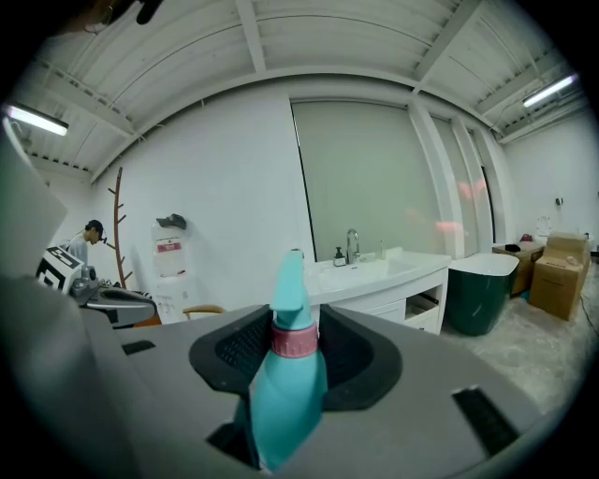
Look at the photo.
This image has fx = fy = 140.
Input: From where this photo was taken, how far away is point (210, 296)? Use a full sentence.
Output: From where the picture was taken, point (210, 296) is about 1.062 meters away.
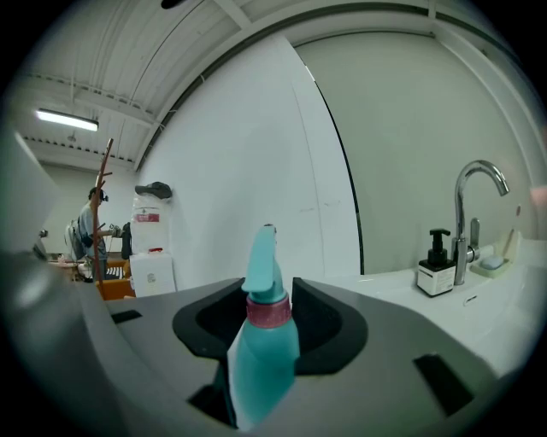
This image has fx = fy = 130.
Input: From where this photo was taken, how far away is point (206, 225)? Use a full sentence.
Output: From where the picture was taken, point (206, 225) is about 0.569 meters away.
